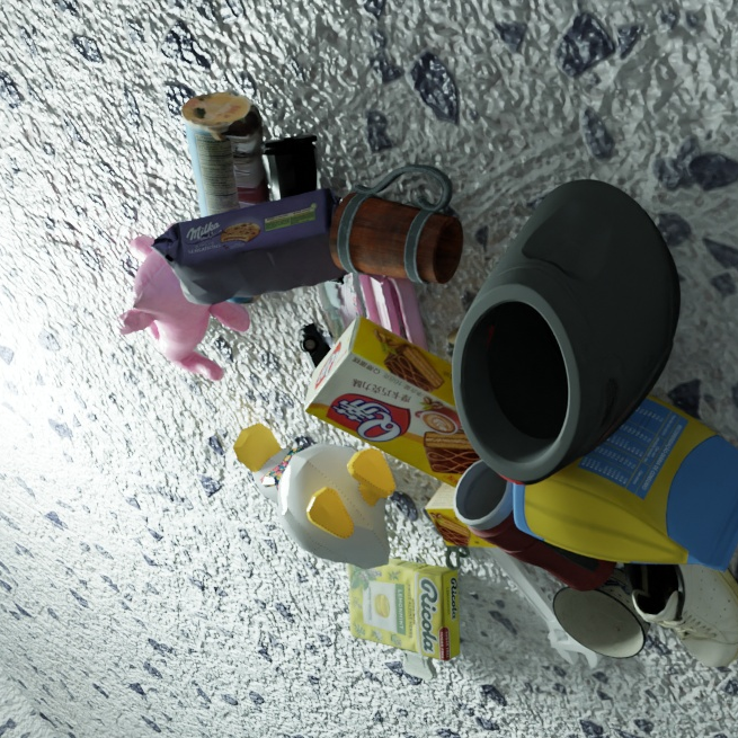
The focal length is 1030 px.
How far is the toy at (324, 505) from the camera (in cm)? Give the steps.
Edges: (233, 451), (395, 487)
Actual span: about 21.4 cm
Span in pixels = sqrt((395 - 233)^2 + (487 - 451)^2) = 166 px
Depth = focal length * actual span / span in pixels = 1030 * 21.4 / 166 = 132.8 cm
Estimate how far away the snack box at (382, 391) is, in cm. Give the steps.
Edges: (312, 373), (478, 458)
Actual span: about 19.8 cm
Span in pixels = sqrt((478 - 312)^2 + (458 - 373)^2) = 186 px
Depth = focal length * actual span / span in pixels = 1030 * 19.8 / 186 = 109.6 cm
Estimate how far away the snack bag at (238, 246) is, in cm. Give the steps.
Edges: (153, 246), (335, 203)
Actual span: about 19.4 cm
Span in pixels = sqrt((335 - 153)^2 + (246 - 203)^2) = 187 px
Depth = focal length * actual span / span in pixels = 1030 * 19.4 / 187 = 106.9 cm
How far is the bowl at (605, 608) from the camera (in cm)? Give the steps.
Edges: (554, 594), (643, 647)
Actual span: about 12.1 cm
Span in pixels = sqrt((643 - 554)^2 + (647 - 594)^2) = 104 px
Depth = focal length * actual span / span in pixels = 1030 * 12.1 / 104 = 119.8 cm
